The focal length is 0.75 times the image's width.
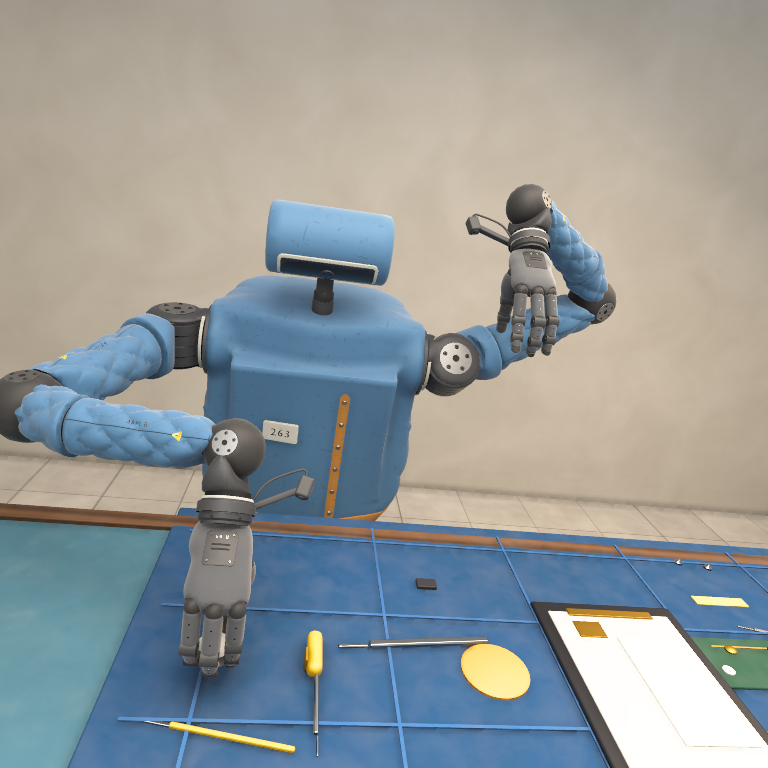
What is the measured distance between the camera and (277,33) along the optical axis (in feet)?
6.84

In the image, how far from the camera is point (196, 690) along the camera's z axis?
637 mm

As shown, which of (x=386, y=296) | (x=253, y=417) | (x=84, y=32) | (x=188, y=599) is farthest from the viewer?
(x=84, y=32)

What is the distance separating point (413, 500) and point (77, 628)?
1994 mm

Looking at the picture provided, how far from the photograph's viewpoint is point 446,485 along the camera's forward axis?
2.75m

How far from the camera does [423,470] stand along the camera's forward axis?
2.71m

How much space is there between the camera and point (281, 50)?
2102 mm

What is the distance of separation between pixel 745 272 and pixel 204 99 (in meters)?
2.33

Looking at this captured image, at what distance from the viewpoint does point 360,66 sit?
7.033ft

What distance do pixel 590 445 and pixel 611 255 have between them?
0.88 metres

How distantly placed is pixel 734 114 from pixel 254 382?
2.34 meters

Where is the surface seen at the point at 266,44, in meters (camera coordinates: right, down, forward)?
(-0.419, -1.210, 2.091)

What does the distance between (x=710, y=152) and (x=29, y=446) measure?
10.071 feet

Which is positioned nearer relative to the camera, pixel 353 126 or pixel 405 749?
pixel 405 749

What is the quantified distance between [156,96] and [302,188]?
59.6 centimetres

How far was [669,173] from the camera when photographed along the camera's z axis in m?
2.38

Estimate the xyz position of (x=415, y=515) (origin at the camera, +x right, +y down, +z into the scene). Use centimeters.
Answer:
(13.4, 56.1, 250.5)

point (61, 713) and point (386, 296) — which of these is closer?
point (61, 713)

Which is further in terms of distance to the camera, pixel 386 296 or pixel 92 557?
pixel 386 296

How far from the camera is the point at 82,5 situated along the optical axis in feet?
6.56

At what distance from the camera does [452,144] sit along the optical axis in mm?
2263

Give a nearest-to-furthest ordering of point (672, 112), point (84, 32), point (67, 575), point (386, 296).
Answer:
point (67, 575) < point (386, 296) < point (84, 32) < point (672, 112)

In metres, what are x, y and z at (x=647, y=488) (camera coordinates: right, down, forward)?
(1.288, 0.511, 2.870)
